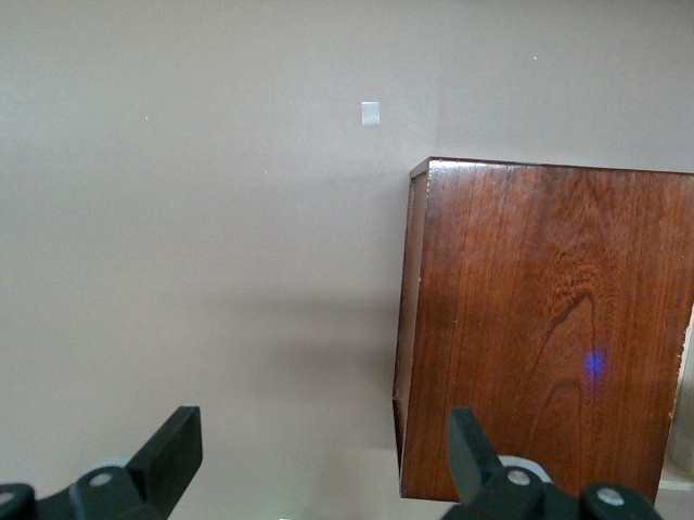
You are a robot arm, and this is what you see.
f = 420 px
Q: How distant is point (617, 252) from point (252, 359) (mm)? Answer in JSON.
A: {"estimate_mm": 491}
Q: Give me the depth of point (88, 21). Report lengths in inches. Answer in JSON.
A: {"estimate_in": 22.4}
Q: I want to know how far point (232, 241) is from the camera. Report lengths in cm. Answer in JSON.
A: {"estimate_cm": 60.7}
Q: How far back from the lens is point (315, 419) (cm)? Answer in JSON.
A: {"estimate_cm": 64.4}
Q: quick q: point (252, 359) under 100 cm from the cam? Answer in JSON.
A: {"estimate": true}
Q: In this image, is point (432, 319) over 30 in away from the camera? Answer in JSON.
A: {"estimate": false}
